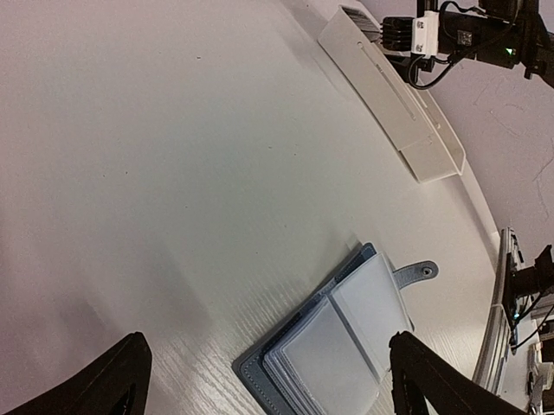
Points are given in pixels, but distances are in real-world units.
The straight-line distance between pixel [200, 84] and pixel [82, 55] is 4 inches.
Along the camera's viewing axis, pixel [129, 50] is 8 inches out.
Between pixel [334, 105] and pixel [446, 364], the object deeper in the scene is pixel [334, 105].
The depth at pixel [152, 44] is 8 inches.
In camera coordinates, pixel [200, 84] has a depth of 9 inches.
